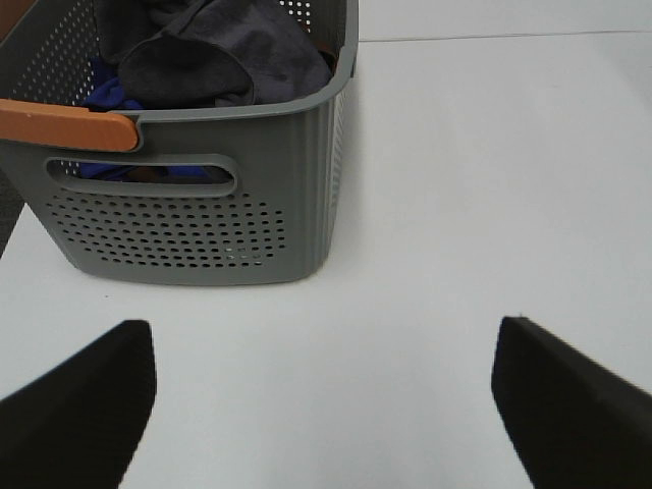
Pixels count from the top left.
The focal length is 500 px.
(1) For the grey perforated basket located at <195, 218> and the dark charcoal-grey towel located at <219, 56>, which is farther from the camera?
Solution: The dark charcoal-grey towel
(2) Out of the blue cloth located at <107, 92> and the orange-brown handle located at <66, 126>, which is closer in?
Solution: The orange-brown handle
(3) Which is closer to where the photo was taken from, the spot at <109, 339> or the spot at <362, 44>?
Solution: The spot at <109, 339>
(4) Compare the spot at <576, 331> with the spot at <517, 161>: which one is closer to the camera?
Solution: The spot at <576, 331>
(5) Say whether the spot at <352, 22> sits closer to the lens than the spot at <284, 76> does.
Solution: Yes
